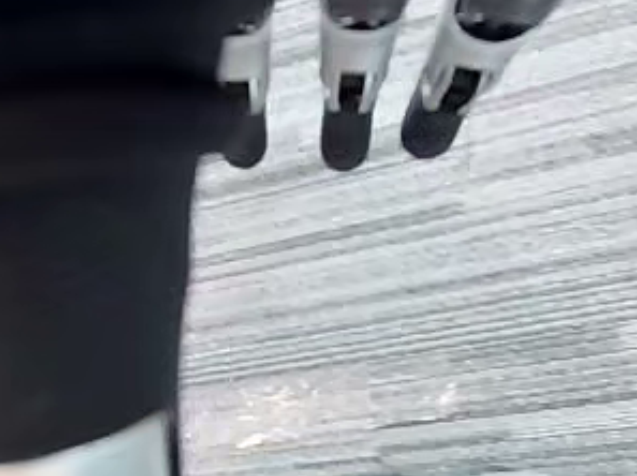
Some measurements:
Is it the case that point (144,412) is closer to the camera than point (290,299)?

Yes.

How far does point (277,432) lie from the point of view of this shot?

57.6 centimetres.

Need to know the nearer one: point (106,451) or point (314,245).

Point (106,451).

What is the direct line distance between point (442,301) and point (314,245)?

12.9 centimetres.

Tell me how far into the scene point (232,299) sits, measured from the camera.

62.2 centimetres.

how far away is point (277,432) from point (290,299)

12.5 centimetres.

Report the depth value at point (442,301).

58.1 centimetres.

